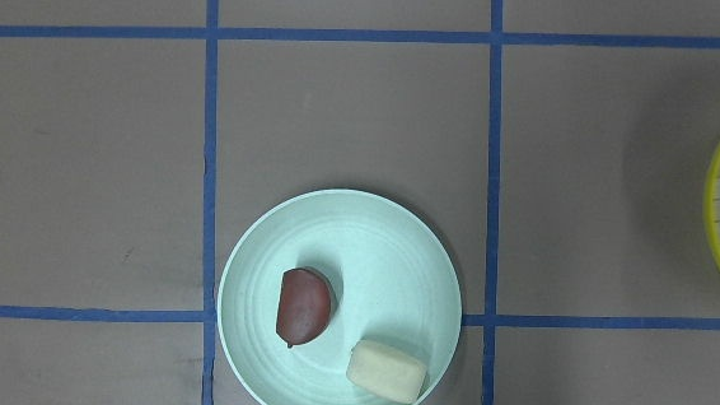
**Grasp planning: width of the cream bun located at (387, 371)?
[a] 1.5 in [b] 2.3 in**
[a]

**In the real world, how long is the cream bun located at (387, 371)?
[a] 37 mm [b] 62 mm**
[b]

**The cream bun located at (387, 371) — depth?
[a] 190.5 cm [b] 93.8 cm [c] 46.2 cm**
[c]

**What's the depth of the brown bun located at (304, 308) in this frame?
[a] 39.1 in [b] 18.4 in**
[b]

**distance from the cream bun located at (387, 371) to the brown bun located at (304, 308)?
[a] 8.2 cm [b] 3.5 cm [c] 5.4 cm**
[a]

